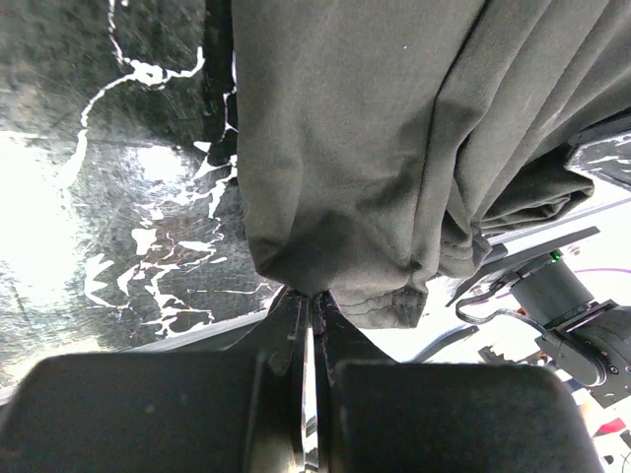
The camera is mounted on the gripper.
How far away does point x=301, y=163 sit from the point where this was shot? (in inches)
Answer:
Roughly 4.7 in from the viewpoint.
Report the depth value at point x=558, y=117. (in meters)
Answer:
About 0.165 m.
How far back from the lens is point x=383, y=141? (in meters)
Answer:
Roughly 0.131 m from the viewpoint.
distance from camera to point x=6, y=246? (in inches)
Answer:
Roughly 4.1 in.
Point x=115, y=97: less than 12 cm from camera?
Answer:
yes
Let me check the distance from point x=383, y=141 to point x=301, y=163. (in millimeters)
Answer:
About 31 mm.
